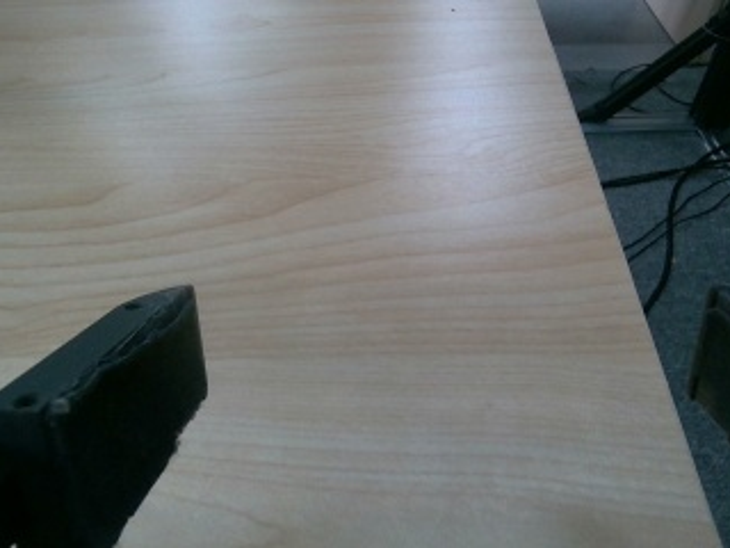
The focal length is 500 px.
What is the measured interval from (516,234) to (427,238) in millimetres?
32

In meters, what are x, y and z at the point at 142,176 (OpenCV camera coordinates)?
(-0.096, -0.042, 0.223)

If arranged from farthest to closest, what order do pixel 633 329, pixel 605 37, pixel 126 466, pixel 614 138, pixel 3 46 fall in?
1. pixel 605 37
2. pixel 614 138
3. pixel 3 46
4. pixel 633 329
5. pixel 126 466

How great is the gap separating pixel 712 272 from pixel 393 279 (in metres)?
1.034

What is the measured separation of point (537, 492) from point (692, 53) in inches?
53.83

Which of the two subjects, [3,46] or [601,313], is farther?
[3,46]

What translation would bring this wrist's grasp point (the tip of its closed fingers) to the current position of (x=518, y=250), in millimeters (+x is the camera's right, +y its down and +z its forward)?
(37, -15, 61)

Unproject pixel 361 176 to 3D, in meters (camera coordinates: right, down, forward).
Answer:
(-0.001, -0.040, 0.208)

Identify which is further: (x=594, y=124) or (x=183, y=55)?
(x=594, y=124)

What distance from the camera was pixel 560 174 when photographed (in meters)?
0.196

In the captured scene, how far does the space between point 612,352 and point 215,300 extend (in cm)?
12.9

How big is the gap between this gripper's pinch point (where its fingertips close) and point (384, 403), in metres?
0.044

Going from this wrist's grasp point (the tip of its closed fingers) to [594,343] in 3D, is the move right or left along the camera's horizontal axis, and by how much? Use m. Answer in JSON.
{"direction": "right", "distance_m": 0.051}

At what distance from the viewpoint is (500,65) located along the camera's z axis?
0.846 feet

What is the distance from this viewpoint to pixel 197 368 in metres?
0.087

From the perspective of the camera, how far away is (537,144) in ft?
0.690

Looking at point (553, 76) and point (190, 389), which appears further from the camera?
point (553, 76)

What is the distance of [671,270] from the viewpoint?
0.957 m

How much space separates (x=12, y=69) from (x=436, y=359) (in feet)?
1.028

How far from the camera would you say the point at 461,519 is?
0.389 feet

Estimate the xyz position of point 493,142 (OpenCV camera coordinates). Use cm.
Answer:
(5.7, -5.8, 21.4)

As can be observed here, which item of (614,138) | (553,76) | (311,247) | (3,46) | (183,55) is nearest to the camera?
(311,247)

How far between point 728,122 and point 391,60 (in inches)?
52.84

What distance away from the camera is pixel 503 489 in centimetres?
12.1

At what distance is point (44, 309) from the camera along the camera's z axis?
0.586 feet

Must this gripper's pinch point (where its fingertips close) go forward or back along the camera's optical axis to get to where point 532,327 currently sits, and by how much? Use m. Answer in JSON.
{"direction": "forward", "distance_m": 0.040}

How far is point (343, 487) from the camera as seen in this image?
0.127 meters
